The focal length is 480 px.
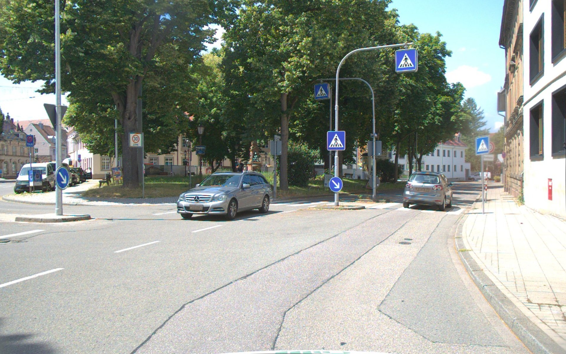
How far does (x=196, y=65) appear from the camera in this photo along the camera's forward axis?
2503cm

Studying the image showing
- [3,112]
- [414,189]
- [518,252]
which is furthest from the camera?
[3,112]

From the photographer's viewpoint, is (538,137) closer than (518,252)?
No

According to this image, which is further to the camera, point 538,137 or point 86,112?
point 86,112

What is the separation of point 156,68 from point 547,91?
21.1 meters

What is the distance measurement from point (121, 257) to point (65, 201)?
1503cm

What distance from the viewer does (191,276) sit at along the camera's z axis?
22.5 ft

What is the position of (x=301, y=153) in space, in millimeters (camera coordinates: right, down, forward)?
(1020, -1403, 34256)

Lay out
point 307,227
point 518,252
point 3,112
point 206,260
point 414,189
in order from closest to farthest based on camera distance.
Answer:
point 206,260, point 518,252, point 307,227, point 414,189, point 3,112

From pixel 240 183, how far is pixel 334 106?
19.3 m

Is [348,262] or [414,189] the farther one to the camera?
[414,189]

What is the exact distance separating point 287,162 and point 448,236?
2312 cm

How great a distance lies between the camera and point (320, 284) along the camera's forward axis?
21.4ft

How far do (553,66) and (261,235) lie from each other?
1201cm

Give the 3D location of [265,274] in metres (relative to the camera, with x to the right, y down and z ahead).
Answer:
(-0.34, 1.43, 7.11)

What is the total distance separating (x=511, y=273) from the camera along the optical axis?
6.78m

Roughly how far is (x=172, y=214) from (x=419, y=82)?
37023mm

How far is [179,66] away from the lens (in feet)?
95.6

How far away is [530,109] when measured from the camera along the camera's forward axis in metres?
20.7

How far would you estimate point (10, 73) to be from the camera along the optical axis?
2302 cm

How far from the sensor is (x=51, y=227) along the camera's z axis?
39.0 feet

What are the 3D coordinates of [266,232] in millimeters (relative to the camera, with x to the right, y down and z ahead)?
(-505, 1353, 11639)

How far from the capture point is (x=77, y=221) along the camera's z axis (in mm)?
13062
